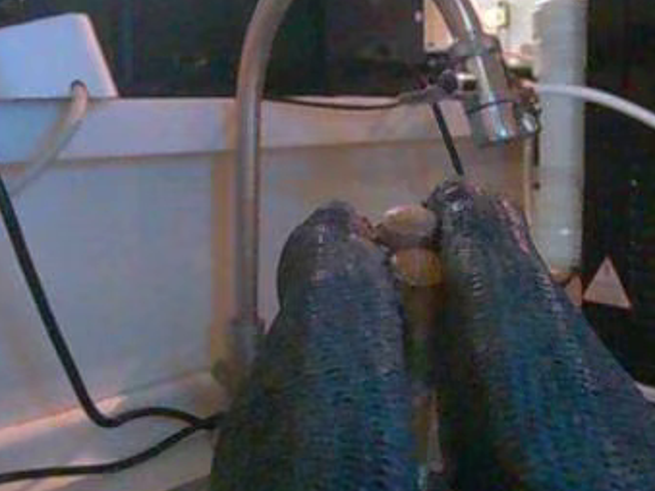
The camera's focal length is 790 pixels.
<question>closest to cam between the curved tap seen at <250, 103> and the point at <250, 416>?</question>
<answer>The point at <250, 416>.</answer>
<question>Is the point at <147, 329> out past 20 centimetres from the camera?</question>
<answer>Yes.</answer>
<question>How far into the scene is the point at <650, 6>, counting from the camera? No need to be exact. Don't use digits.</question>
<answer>Fifty-nine centimetres.</answer>
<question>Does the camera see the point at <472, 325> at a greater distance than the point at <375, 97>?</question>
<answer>No.</answer>
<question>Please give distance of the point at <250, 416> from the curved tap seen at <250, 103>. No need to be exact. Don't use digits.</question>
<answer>Forty-four centimetres.</answer>
